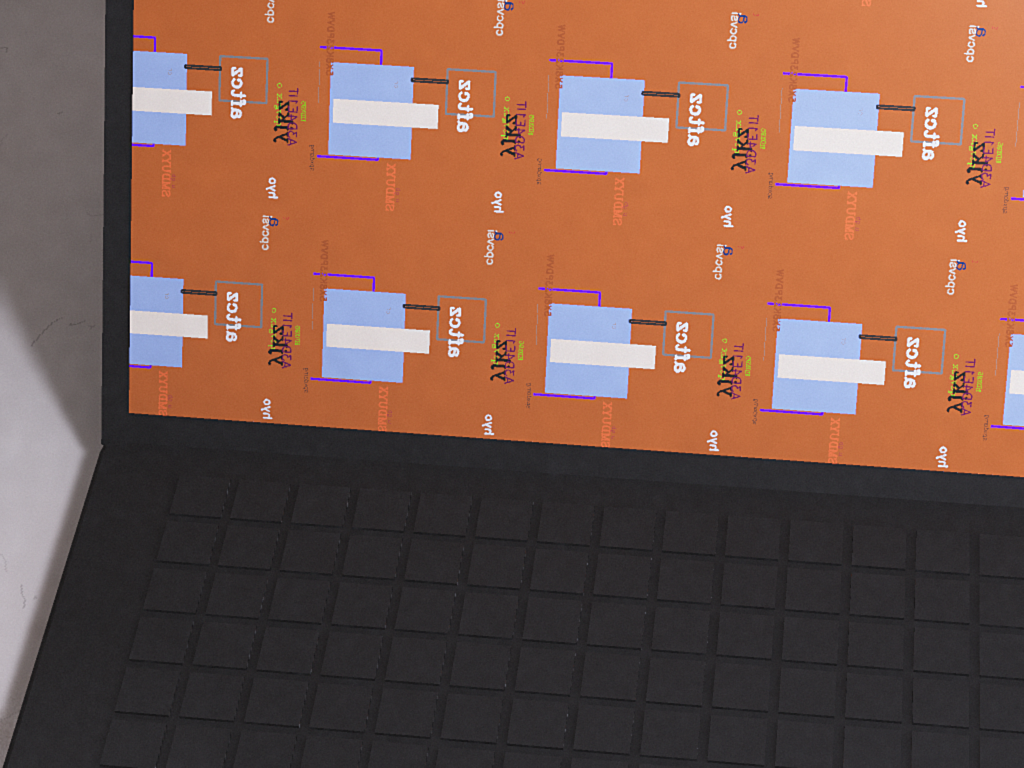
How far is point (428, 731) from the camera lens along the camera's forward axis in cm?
76.1

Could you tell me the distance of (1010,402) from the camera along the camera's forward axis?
808 mm

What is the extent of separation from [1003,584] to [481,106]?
0.695 ft

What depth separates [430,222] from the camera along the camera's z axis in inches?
32.14

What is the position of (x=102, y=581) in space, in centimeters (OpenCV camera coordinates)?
(-12.3, 6.0, 80.4)

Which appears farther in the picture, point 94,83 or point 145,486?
point 94,83

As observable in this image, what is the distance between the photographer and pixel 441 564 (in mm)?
804

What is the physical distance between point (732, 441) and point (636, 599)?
6.2 cm

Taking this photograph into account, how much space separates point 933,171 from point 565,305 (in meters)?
0.12

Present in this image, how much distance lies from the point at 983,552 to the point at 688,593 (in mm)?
90

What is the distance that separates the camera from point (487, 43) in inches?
31.58

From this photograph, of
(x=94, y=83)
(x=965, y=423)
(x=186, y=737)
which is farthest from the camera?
(x=94, y=83)

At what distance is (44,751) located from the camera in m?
0.76

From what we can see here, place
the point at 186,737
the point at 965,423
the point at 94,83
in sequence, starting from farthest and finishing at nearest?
1. the point at 94,83
2. the point at 965,423
3. the point at 186,737

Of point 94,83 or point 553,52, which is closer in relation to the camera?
point 553,52

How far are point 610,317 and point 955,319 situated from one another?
0.10 meters

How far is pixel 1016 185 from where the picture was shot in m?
0.79

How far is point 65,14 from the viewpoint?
101.6 centimetres

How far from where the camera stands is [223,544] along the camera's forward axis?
0.81 metres

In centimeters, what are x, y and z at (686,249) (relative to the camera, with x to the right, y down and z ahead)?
(5.3, -4.1, 80.9)

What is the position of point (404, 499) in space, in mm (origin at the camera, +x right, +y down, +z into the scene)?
(-33, 36, 823)

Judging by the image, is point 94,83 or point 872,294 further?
point 94,83

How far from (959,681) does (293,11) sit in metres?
0.28
